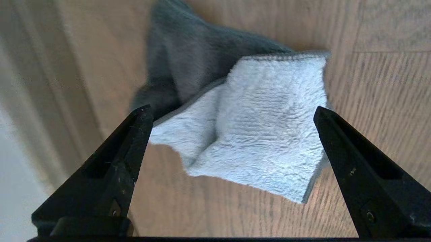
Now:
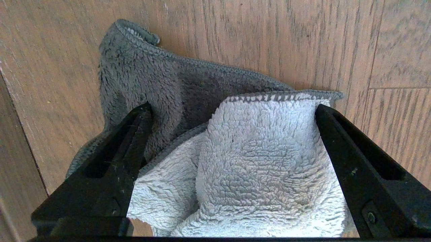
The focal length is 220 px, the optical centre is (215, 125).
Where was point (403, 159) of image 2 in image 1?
[376, 110]
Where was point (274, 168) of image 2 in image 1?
[274, 110]
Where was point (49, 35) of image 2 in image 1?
[105, 4]
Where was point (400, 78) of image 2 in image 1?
[379, 44]
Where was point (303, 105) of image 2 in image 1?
[299, 64]
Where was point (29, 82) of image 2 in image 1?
[88, 42]
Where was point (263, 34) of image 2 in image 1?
[273, 6]
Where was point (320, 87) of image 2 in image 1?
[316, 50]
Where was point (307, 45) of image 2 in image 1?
[307, 16]
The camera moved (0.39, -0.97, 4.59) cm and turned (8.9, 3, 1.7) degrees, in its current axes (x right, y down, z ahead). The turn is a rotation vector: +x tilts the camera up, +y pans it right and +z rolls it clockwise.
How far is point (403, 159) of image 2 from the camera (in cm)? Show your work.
Match in image 1: (376, 110)
Lens distortion: small
With the camera's turn undone = (376, 110) rotated by (-8.9, -3, -1.7) degrees = (359, 140)
Disparity in x = 359 - 403 = -44 px
Pixels from centre = 359 - 215 = 144 px
Depth = (focal length * move right - pixels from centre * move ahead) / disparity = (220 * 0.39 - 144 * 4.59) / (-44) = (85.8 - 660.96) / (-44) = -575.16 / (-44) = 13.1 cm
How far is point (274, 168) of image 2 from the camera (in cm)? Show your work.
Match in image 1: (274, 110)
Lens distortion: small
With the camera's turn undone = (274, 110) rotated by (-8.9, -3, -1.7) degrees = (262, 143)
Disparity in y = 143 - 168 = -25 px
Pixels from centre = 143 - 125 = 18 px
Depth = (focal length * move down - pixels from centre * move ahead) / disparity = (220 * (-0.97) - 18 * 4.59) / (-25) = (-213.4 - 82.62) / (-25) = -296.02 / (-25) = 11.8 cm
